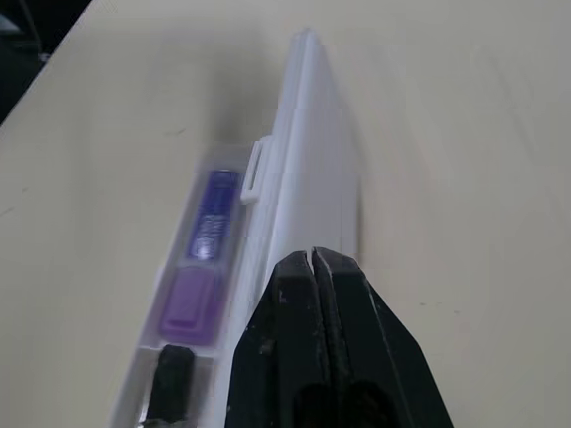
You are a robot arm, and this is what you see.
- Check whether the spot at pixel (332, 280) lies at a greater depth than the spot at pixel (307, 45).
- No.
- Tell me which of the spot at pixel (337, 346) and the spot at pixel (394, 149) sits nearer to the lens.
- The spot at pixel (337, 346) is the nearer one.
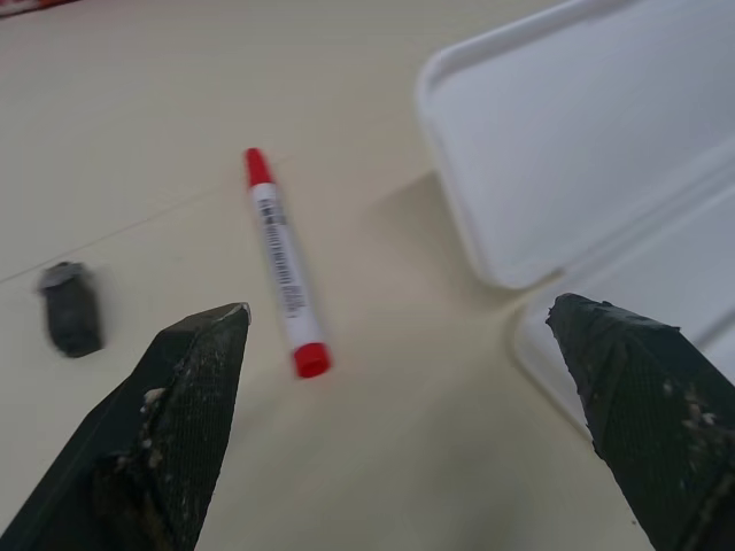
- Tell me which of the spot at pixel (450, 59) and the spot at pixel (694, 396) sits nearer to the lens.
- The spot at pixel (694, 396) is the nearer one.
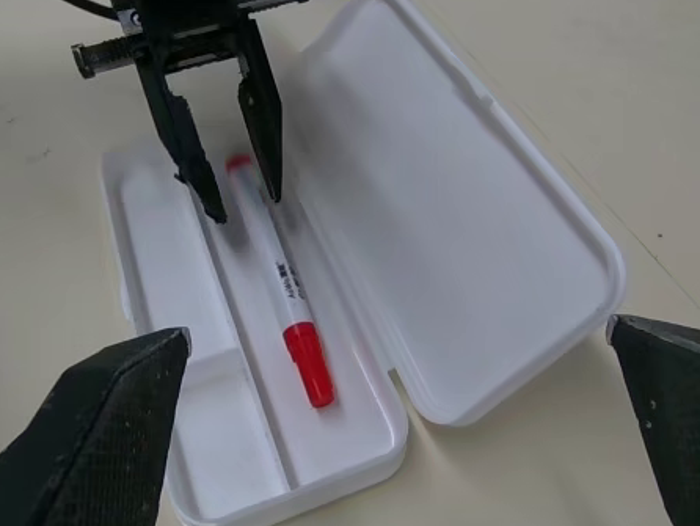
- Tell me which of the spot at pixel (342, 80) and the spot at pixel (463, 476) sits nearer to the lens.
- The spot at pixel (463, 476) is the nearer one.
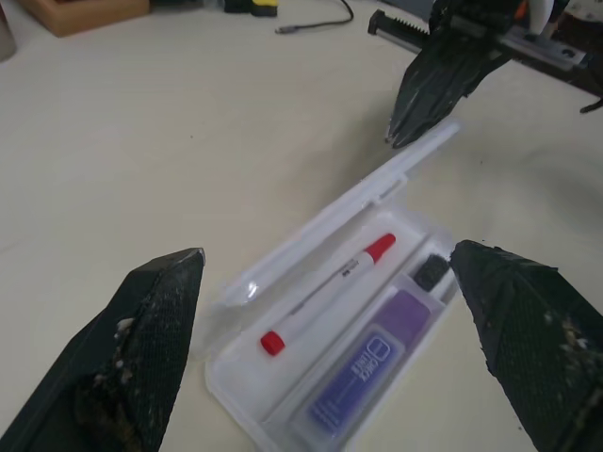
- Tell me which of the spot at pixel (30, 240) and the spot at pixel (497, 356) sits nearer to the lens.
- The spot at pixel (497, 356) is the nearer one.
